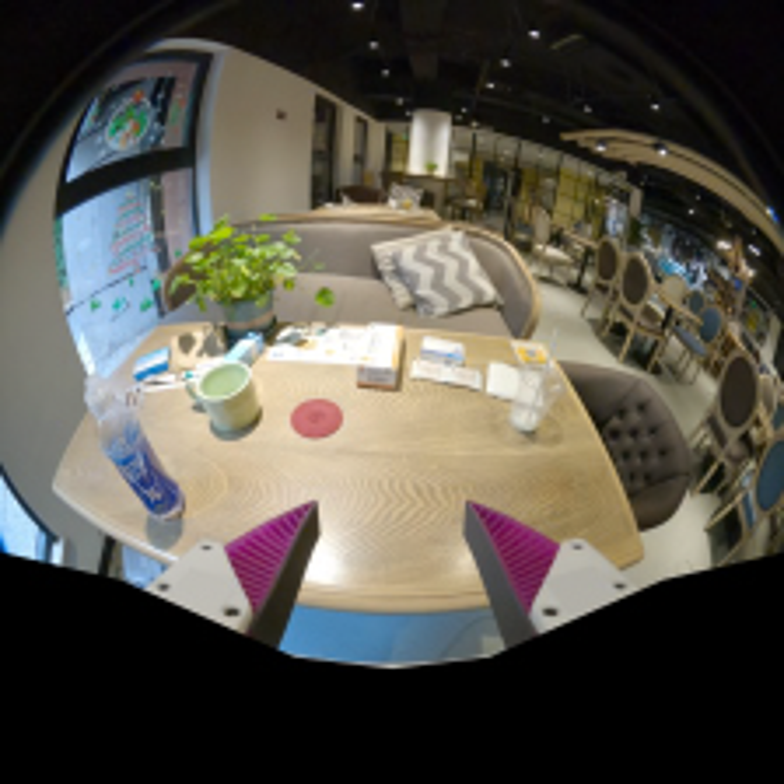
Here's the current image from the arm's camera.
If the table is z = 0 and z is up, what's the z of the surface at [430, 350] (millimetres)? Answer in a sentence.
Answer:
Its height is 18 millimeters.
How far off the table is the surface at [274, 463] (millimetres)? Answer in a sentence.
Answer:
Its height is 0 millimeters.
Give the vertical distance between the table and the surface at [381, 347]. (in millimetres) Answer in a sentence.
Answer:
It's 50 millimeters up.
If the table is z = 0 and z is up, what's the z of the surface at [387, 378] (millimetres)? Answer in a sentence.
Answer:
Its height is 27 millimeters.
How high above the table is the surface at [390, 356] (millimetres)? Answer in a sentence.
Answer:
It's 51 millimeters up.
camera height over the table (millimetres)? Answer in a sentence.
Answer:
The camera is at 384 millimeters.
